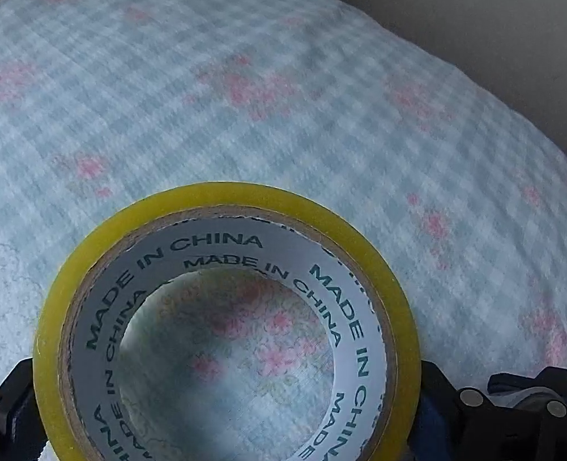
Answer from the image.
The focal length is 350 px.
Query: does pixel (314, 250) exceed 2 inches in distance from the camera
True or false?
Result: true
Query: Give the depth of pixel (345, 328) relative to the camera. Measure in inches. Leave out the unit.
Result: 3.9
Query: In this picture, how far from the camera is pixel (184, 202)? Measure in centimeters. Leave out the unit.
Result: 9.3
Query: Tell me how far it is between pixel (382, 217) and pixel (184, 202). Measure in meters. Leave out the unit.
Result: 0.088
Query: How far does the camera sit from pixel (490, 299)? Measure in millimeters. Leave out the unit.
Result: 138
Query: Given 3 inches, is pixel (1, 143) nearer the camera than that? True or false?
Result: false
